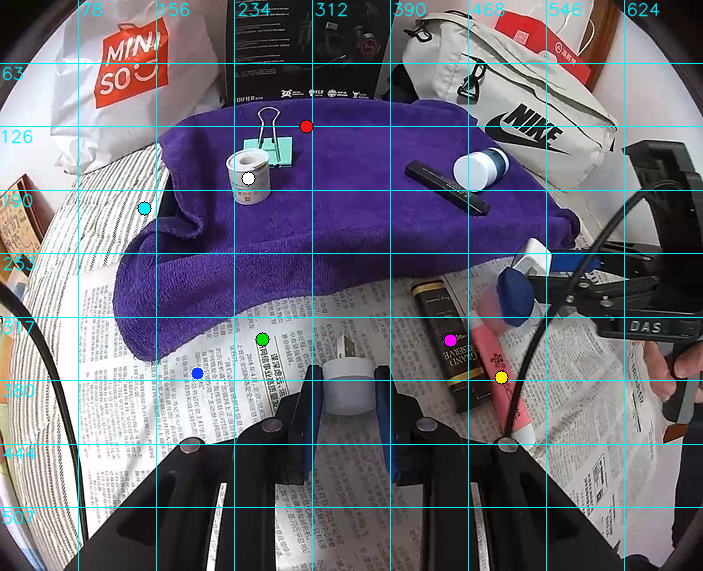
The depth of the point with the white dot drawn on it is 0.15 m.
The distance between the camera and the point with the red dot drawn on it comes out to 0.23 m.
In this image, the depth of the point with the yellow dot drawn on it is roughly 0.13 m.
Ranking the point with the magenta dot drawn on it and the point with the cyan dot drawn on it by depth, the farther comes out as the point with the cyan dot drawn on it.
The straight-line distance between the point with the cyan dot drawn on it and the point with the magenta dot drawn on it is 0.25 m.
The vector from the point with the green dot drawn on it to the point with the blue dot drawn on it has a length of 0.04 m.
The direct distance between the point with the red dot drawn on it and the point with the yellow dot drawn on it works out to 0.28 m.
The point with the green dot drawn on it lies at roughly 0.13 m from the camera.
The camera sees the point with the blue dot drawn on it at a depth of 0.12 m.
